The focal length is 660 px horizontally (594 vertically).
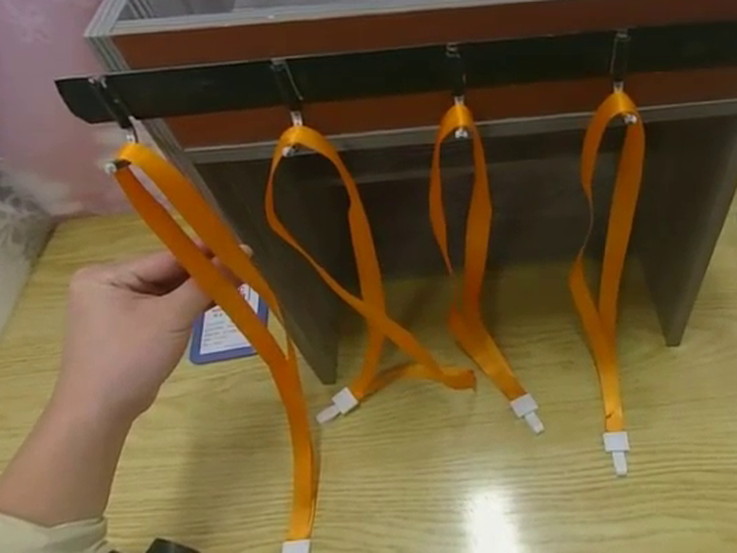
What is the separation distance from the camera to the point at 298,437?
0.560m

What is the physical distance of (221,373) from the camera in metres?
0.660

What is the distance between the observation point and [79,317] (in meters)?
0.412

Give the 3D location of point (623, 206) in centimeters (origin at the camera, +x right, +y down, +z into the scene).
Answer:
(15.3, -4.5, 37.9)

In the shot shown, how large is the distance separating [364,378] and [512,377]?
0.414ft

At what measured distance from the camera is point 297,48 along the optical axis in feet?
0.973

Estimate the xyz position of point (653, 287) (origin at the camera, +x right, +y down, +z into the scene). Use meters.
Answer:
(0.263, 0.015, 0.585)

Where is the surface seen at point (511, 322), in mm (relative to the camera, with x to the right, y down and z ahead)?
(134, 50, 624)

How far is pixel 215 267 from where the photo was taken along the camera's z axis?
0.425 m

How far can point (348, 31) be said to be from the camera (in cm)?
28.7

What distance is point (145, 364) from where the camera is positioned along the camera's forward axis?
0.411 metres

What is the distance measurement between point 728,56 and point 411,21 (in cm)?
15.7

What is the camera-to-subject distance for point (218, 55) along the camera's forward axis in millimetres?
304

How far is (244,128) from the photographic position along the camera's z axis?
0.342m

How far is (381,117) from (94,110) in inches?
5.45
